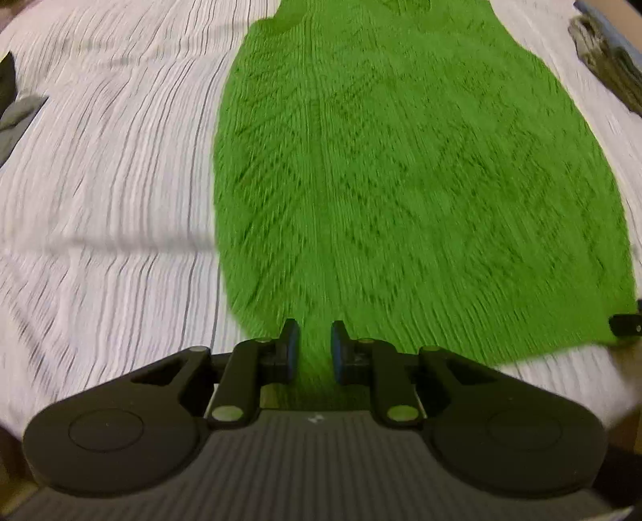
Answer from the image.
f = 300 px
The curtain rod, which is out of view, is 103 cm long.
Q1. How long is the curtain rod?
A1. 103 cm

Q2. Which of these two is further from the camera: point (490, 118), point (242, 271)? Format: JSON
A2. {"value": "point (490, 118)"}

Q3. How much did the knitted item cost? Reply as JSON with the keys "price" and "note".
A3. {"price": null, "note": "The photo can't show what the knitted item cost."}

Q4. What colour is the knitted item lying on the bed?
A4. Bright green

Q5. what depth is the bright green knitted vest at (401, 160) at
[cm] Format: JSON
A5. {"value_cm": 20.1}

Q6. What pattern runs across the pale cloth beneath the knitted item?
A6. Thin dark stripes

